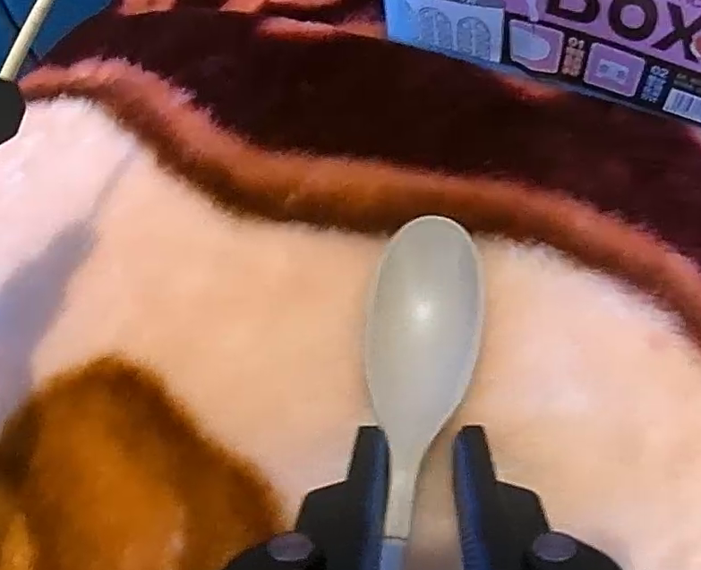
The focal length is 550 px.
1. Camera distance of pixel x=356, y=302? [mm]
About 145 millimetres.
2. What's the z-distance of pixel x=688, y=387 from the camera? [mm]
About 115 millimetres.
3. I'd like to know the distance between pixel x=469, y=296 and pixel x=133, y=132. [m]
About 0.150 metres.
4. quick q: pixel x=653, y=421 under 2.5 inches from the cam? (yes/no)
No.
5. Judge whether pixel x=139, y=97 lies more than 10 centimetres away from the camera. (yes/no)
Yes.
